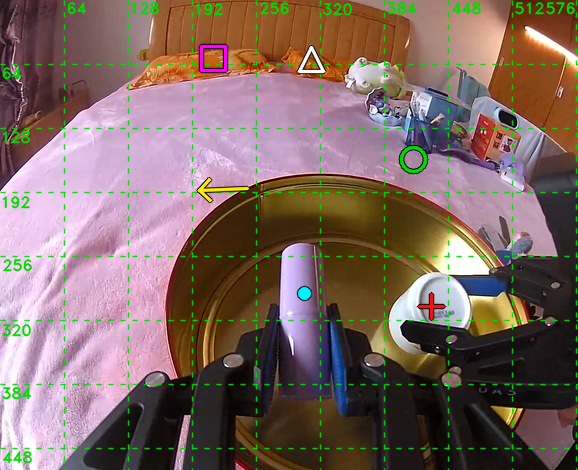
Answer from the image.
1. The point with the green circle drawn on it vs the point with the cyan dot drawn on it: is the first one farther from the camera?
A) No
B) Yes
B)
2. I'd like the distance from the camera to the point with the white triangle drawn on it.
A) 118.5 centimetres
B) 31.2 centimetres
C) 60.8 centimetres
A)
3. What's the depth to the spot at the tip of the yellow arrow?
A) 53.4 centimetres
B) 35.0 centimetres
B)
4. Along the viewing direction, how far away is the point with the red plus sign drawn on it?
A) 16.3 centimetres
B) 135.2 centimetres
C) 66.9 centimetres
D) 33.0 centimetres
A)
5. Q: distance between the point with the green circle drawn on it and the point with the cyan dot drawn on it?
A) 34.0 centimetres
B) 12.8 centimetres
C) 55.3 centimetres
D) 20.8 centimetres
C)
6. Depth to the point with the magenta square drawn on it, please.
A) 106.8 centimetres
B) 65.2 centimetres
A)
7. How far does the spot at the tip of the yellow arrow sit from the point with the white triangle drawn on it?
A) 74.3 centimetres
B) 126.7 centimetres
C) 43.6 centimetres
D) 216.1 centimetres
B)
